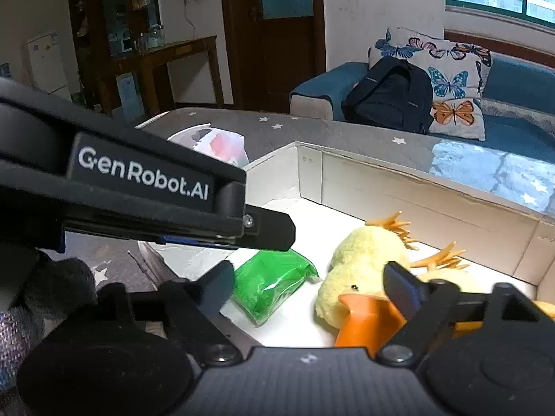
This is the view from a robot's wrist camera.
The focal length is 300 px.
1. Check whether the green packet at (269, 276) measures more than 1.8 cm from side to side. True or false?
True.
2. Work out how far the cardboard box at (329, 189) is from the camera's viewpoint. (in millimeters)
306 mm.
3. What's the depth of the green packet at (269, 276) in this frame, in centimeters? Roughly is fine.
21 cm.
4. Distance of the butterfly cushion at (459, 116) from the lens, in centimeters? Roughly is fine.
124 cm.
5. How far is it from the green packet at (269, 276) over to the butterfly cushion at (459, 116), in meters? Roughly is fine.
1.33 m.
